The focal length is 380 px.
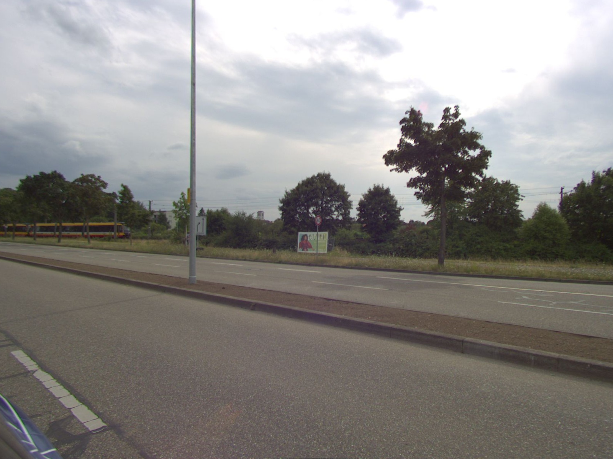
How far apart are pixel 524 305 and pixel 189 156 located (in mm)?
9101

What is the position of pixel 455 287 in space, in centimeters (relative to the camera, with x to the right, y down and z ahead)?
(524, 196, 1323)

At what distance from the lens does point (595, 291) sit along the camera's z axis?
12.2 meters

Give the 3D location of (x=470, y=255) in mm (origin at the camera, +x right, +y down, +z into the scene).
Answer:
(20253, 3087, 46382)

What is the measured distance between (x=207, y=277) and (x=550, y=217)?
145 feet

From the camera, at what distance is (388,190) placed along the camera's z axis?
55.0 metres

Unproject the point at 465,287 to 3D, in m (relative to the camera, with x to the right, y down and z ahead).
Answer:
(5.53, 1.96, 13.04)

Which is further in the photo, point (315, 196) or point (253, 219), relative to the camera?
point (253, 219)

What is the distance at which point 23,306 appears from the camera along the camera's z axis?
8849mm

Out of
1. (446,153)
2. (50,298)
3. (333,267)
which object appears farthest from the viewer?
(333,267)

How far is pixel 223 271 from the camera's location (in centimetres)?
1963

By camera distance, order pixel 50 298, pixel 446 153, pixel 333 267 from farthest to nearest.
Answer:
pixel 333 267
pixel 446 153
pixel 50 298

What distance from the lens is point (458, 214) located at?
50554 mm

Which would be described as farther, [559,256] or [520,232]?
[520,232]

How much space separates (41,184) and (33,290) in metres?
55.8

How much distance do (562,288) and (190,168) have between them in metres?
12.9

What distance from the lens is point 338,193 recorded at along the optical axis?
53.8 meters

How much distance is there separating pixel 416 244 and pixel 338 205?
1179cm

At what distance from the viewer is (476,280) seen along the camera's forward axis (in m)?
16.7

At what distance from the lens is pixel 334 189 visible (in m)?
54.5

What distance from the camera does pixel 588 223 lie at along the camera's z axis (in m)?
45.0

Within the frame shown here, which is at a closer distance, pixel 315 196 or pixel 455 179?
pixel 455 179

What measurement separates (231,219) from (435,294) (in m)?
47.2
